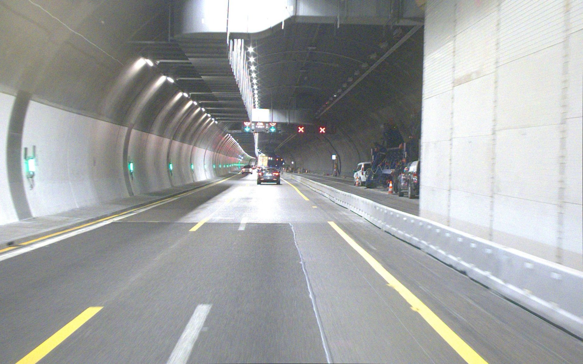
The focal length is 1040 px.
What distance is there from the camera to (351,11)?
30512 millimetres

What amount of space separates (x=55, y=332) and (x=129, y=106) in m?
31.8

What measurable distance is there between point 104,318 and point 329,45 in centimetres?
4909

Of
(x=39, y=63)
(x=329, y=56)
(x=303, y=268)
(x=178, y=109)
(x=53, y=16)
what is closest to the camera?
(x=303, y=268)

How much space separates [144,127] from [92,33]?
1950 cm

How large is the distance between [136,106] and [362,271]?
28.8m

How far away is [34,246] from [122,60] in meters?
15.7

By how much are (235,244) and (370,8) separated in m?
13.1

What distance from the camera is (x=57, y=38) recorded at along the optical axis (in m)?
24.9

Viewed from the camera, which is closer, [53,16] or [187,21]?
[53,16]

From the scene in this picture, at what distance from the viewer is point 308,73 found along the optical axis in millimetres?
75431

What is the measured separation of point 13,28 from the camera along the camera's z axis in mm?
21503

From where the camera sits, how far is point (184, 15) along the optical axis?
1250 inches

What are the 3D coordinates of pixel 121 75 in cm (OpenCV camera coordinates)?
(-567, -345, 3515)

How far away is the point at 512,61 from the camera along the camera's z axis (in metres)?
16.1

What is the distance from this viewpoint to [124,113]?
40207 millimetres

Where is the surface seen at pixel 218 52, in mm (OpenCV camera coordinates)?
(-2459, -4321, 35785)

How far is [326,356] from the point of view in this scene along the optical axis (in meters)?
8.18

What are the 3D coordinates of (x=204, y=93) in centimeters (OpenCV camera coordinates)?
(-468, -463, 5726)

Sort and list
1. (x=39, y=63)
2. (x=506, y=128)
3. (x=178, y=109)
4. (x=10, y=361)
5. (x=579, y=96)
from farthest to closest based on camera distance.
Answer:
(x=178, y=109) → (x=39, y=63) → (x=506, y=128) → (x=579, y=96) → (x=10, y=361)

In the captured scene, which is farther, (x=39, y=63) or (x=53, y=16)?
(x=39, y=63)

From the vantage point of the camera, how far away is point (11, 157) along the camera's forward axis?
2449 cm

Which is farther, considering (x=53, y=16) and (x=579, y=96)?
(x=53, y=16)
